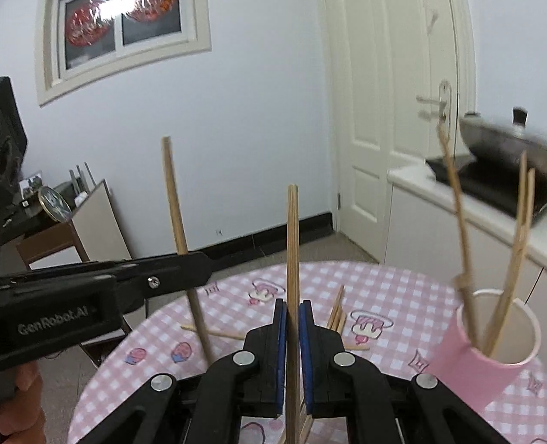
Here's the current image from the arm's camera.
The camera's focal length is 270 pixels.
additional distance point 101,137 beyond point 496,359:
103.9 cm
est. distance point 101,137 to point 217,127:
67.0 cm
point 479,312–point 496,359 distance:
5.3 cm
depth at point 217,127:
140.5 cm
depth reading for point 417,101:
90.3 cm
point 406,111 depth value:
98.2 cm
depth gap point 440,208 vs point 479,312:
26.6 cm
